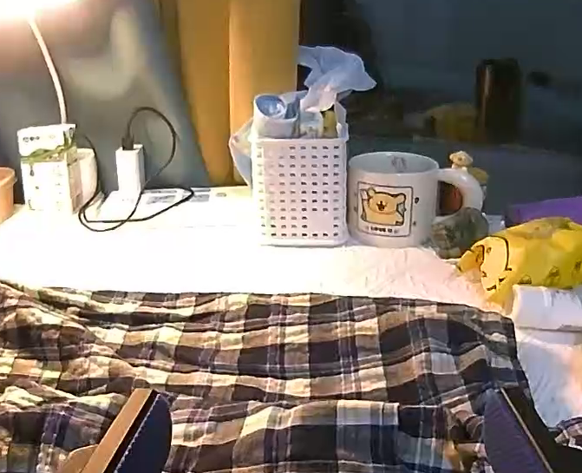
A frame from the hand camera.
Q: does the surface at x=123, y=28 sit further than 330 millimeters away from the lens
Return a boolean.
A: True
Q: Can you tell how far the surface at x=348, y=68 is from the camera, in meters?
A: Close to 0.586 meters.
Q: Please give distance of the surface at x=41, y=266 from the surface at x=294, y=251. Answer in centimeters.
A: Close to 26.7 centimeters.
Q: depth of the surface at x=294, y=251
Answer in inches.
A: 21.5 inches.
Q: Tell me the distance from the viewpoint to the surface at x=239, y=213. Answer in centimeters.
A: The camera is 61.4 centimeters from the surface at x=239, y=213.
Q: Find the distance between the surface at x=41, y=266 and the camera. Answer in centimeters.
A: Depth: 51.5 centimeters.
